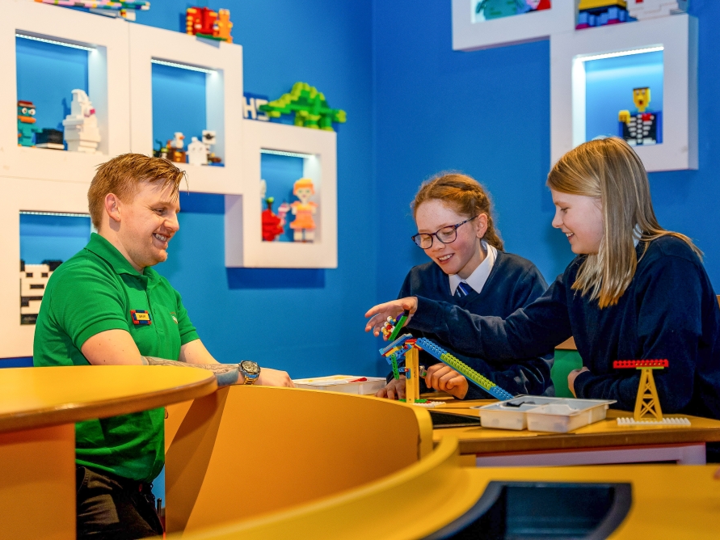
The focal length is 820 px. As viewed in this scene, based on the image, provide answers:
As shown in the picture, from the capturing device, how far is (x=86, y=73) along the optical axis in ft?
10.5

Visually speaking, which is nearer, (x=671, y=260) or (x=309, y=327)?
(x=671, y=260)

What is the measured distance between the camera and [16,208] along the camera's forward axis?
280cm

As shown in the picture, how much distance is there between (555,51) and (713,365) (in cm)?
206

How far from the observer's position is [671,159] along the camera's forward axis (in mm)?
3234

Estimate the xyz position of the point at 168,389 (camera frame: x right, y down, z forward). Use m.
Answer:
(-0.32, 0.20, 1.40)

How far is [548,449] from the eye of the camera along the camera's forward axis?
1.54m

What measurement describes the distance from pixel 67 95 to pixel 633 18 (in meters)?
2.32

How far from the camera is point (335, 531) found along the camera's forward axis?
707mm

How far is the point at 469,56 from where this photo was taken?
4091mm

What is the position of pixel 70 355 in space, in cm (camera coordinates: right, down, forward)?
(-71, 21, 203)

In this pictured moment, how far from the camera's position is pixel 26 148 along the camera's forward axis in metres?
2.82

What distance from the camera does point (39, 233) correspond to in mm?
3060

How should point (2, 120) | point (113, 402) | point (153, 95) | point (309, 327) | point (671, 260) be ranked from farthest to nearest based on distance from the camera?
point (309, 327) → point (153, 95) → point (2, 120) → point (671, 260) → point (113, 402)

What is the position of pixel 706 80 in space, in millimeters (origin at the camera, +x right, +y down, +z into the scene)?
(1400, -765, 3293)

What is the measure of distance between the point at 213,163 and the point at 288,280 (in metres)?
0.79

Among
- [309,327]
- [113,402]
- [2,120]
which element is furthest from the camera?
[309,327]

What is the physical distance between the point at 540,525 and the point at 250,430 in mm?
864

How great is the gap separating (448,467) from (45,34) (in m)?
2.53

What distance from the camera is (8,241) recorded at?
2776 mm

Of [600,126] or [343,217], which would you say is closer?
[600,126]

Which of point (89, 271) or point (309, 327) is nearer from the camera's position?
point (89, 271)

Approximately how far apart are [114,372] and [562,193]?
1.14 metres
